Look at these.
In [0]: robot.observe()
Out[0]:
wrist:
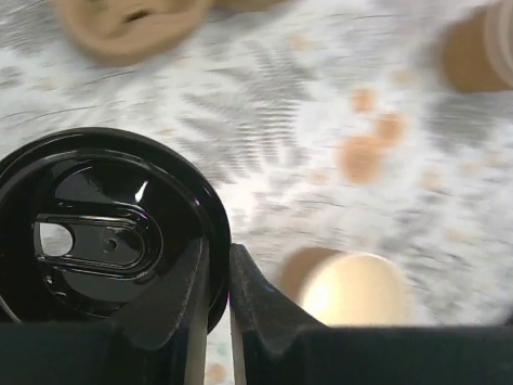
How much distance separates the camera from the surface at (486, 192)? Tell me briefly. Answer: 17.8 in, roughly.
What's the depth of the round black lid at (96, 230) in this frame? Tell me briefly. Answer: Maybe 6.0 in.
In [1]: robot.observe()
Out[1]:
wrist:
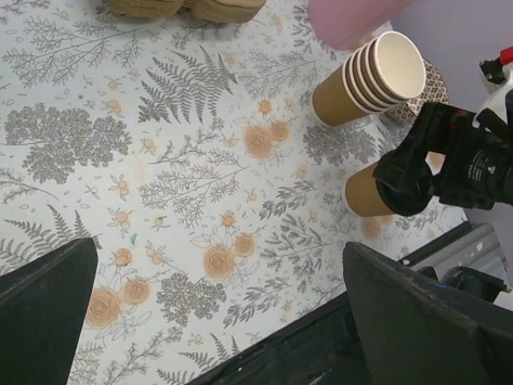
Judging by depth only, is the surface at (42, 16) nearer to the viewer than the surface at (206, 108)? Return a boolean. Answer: True
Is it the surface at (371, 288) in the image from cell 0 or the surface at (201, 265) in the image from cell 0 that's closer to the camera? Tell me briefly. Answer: The surface at (201, 265) in the image from cell 0, I think.
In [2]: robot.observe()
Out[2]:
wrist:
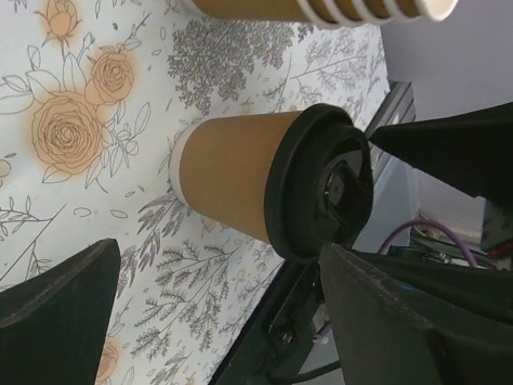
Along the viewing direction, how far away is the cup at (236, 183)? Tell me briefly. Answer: Approximately 9.2 in.
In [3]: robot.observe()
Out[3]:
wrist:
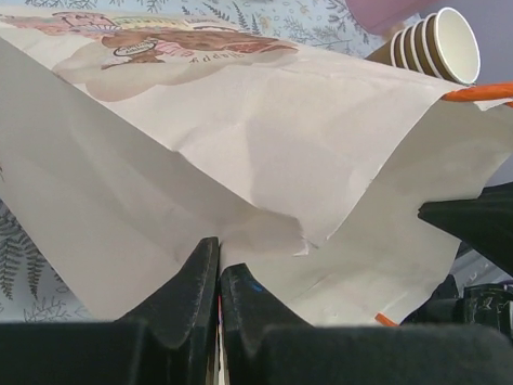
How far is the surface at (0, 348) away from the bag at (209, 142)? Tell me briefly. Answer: About 4.5 in apart.
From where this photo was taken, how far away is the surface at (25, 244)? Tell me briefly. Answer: Maybe 12.4 in.
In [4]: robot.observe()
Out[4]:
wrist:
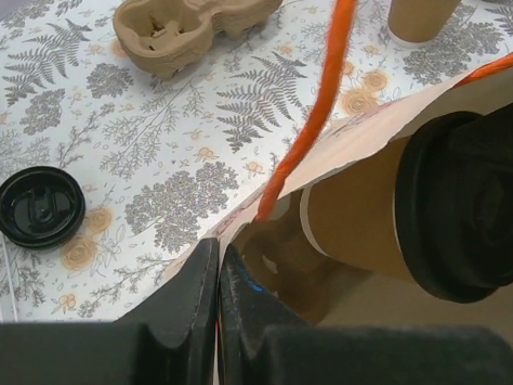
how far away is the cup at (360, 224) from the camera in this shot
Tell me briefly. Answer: Depth: 8.7 in.
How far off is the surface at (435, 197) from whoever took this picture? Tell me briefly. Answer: Close to 7.1 in.
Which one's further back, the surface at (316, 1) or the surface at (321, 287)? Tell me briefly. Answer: That would be the surface at (316, 1).
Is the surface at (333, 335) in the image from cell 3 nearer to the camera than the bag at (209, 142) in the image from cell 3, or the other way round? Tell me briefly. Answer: Closer: the surface at (333, 335) in the image from cell 3
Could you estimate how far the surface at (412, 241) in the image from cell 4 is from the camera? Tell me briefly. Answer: 7.2 in, roughly.
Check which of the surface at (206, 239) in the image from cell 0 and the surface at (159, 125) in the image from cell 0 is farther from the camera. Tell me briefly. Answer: It's the surface at (159, 125) in the image from cell 0.
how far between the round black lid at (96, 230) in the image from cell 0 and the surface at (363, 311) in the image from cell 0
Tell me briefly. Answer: ~9.0 in
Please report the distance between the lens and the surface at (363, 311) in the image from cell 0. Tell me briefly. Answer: The depth is 12.5 in.
